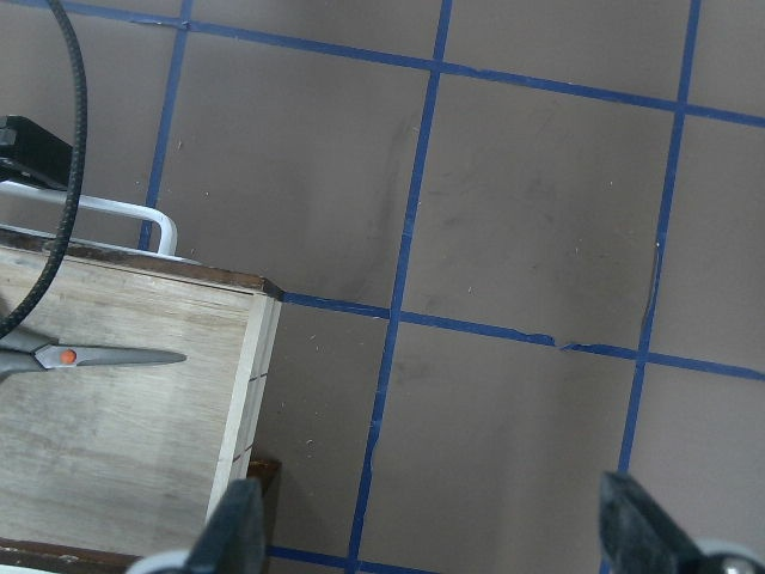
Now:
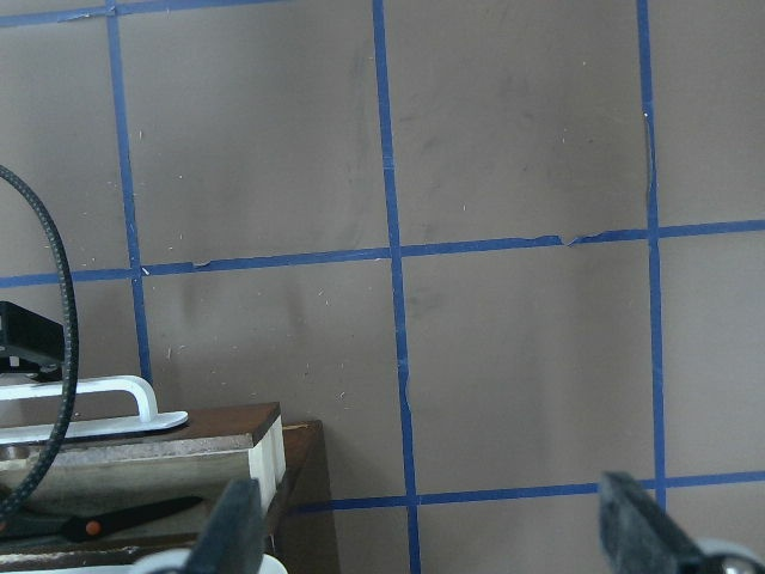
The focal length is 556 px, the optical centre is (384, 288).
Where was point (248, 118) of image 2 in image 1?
[285, 155]
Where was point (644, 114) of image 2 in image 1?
[657, 243]
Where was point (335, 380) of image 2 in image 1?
[305, 426]
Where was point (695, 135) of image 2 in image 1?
[699, 274]
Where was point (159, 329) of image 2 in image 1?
hidden
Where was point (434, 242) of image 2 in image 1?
[434, 314]
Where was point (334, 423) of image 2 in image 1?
[293, 469]
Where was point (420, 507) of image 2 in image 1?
[358, 572]
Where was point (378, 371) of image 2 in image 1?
[349, 427]
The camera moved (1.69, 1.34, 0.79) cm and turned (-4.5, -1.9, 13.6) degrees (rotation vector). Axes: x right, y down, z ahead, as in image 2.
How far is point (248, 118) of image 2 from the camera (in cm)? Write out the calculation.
In image 1: (285, 155)
Lens distortion: small
Without the rotation = (285, 155) rotated by (4.5, 1.9, -13.6) degrees = (268, 135)
Shift in x = 268 - 248 = 20 px
Pixels from centre = 268 - 384 = -116 px
Depth = (focal length * move right - pixels from centre * move ahead) / shift = (556 * 1.69 - (-116) * 0.79) / 20 = (939.64 - (-91.64)) / 20 = 1031.28 / 20 = 51.6 cm
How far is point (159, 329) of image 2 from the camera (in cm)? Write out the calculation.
In image 1: hidden, so can't triangulate
Depth ≈ 52.4 cm
